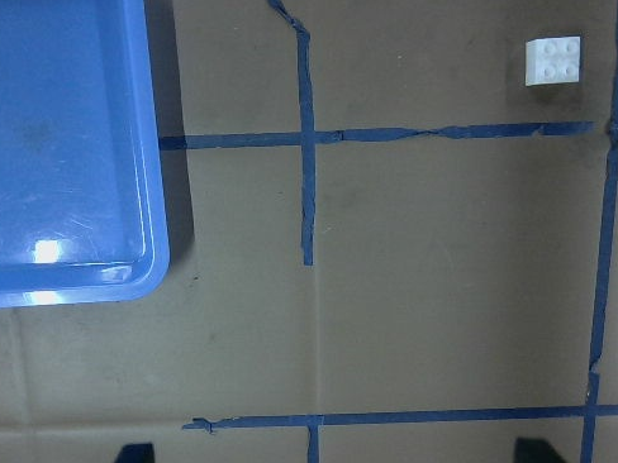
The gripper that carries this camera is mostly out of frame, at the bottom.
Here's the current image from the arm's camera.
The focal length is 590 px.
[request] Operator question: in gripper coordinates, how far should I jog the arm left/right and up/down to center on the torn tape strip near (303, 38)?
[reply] Move the gripper 1mm left and 177mm up.
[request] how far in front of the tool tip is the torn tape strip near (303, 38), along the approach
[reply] Still 300mm.
